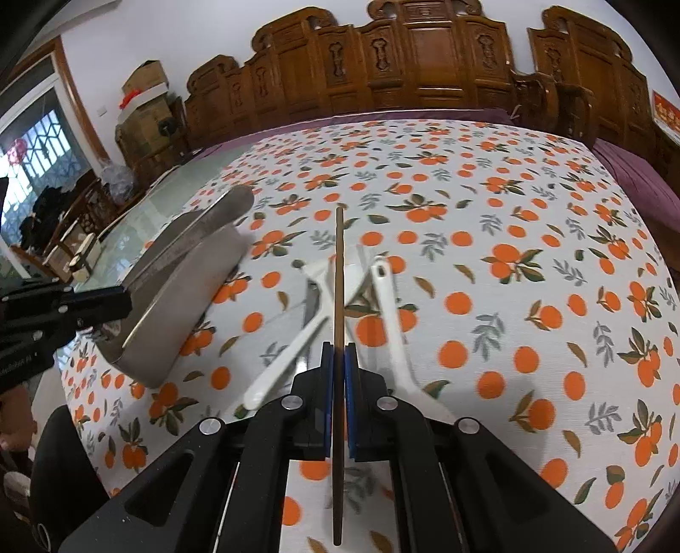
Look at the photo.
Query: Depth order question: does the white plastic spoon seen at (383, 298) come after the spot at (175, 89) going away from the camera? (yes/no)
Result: no
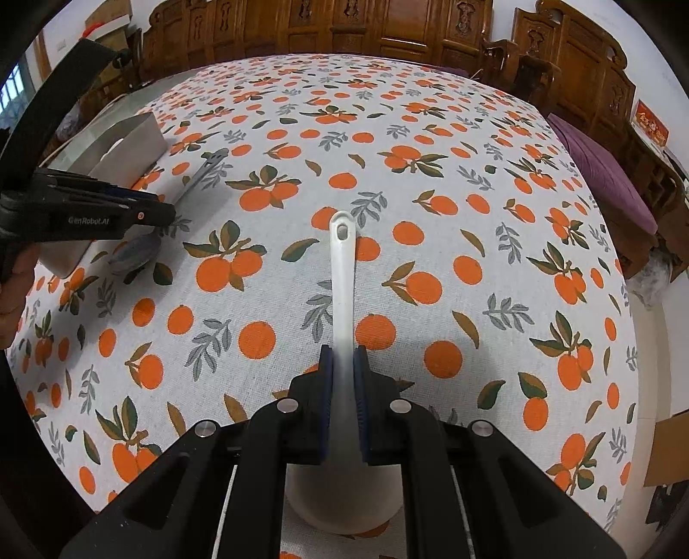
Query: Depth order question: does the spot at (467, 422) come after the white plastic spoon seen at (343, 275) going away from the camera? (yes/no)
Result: no
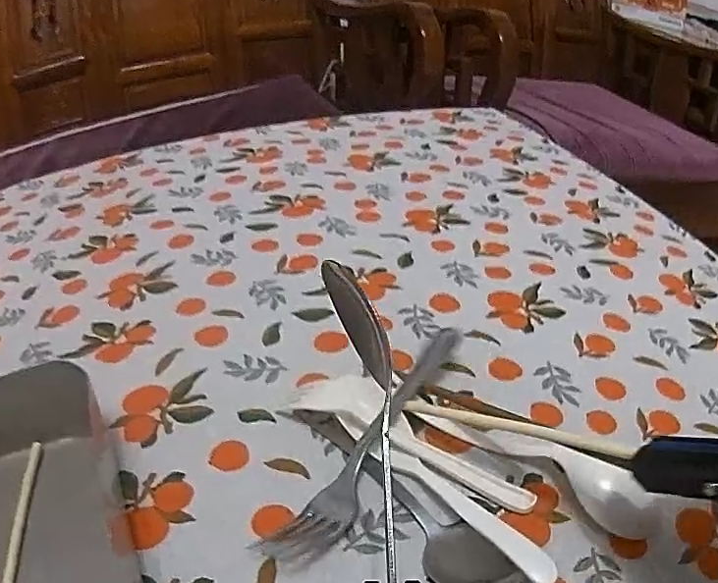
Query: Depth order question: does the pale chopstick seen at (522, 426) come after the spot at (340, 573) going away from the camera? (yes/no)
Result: yes
